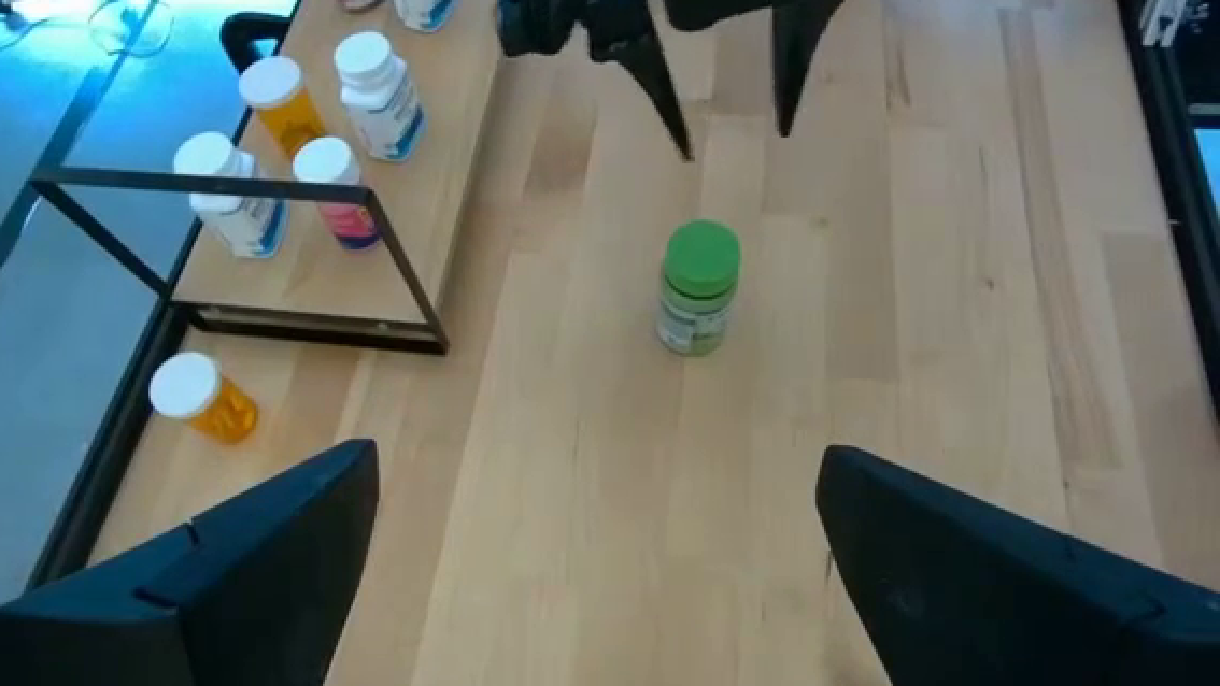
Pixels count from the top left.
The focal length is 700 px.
Looking through the camera, the white cap at column 183, row 386 is about 44.5 centimeters away.
Side to side, the width of the white cap at column 183, row 386 is about 4.6 centimeters.
